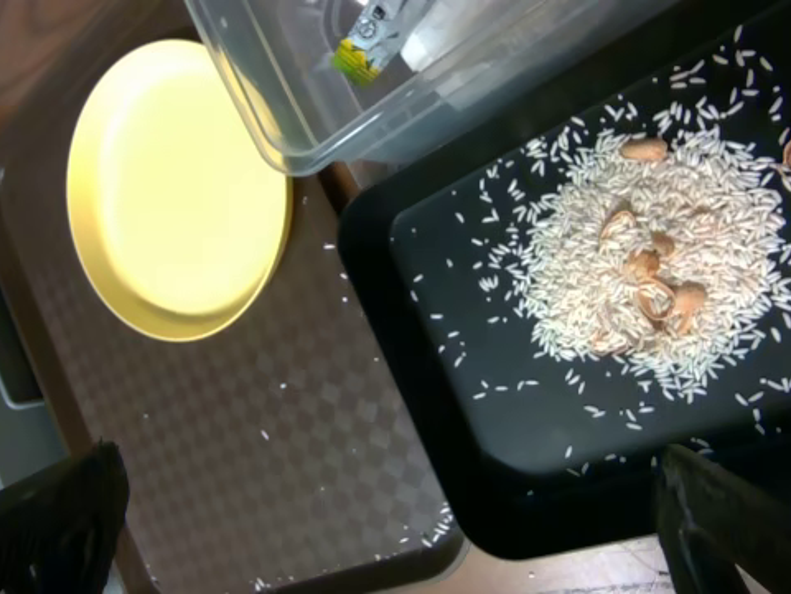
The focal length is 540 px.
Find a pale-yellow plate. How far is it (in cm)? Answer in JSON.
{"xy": [180, 200], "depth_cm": 35.1}
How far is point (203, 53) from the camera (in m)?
0.32
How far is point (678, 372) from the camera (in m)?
0.24
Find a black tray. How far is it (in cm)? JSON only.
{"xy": [536, 512], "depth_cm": 26.9}
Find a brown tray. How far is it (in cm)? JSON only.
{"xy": [290, 510], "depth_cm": 34.2}
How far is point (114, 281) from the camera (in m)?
0.37
